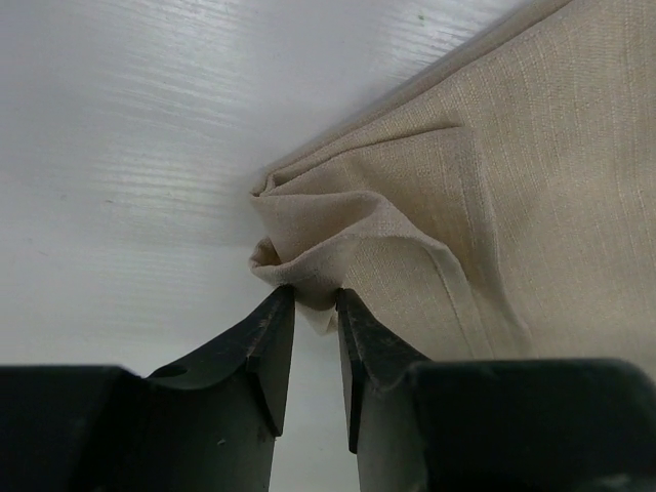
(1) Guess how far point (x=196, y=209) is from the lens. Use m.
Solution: 0.159 metres.
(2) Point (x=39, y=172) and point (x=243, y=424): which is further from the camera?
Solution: Point (x=39, y=172).
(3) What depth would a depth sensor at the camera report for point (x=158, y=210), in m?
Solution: 0.158 metres.
